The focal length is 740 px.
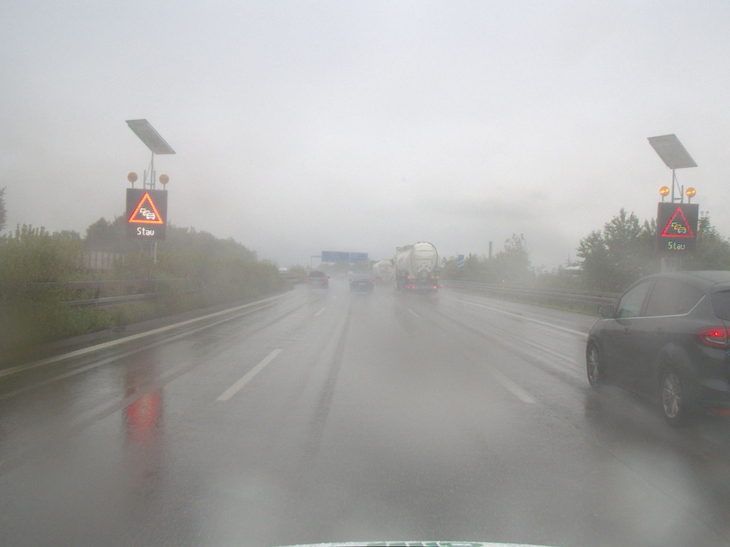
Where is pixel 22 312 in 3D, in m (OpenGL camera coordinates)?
(-6.19, -0.66, -13.50)

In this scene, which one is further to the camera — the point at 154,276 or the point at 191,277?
the point at 191,277

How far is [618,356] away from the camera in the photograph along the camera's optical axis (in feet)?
30.6

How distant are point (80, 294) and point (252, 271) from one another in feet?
83.7

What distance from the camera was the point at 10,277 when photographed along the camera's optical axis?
13.5 meters

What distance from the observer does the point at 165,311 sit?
77.1 feet

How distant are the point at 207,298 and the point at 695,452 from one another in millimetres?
25729

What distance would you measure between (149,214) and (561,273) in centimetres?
3513

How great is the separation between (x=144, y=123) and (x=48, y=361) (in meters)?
15.8

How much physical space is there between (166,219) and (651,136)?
17778mm

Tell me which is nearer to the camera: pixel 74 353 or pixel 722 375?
pixel 722 375

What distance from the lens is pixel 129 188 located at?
26508 millimetres

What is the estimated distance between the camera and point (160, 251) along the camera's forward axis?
26850 mm

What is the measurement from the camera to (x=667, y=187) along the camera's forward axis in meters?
25.9

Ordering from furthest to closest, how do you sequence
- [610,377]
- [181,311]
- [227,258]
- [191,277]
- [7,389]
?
1. [227,258]
2. [191,277]
3. [181,311]
4. [7,389]
5. [610,377]

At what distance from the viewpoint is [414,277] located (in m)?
53.0

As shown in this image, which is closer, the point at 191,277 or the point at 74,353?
the point at 74,353

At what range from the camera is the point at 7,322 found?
43.2 feet

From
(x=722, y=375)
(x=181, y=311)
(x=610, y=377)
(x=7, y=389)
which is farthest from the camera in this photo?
(x=181, y=311)

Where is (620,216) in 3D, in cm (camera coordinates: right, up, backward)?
(1589, 339, -4539)

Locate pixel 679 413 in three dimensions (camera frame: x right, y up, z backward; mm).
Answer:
(3304, -1408, -7664)

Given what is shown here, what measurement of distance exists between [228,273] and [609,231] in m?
24.5

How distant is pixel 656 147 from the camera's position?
26601mm
